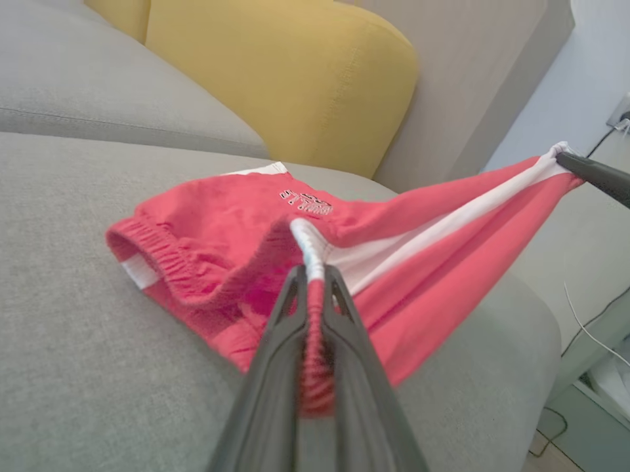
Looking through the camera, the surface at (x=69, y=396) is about 13 cm away.
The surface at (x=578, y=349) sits 87 cm from the camera.
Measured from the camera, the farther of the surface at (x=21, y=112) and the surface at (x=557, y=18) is the surface at (x=557, y=18).
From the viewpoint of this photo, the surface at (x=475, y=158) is 95 cm away.
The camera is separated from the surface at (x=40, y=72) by 51 cm.
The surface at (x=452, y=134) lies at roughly 86 cm from the camera.
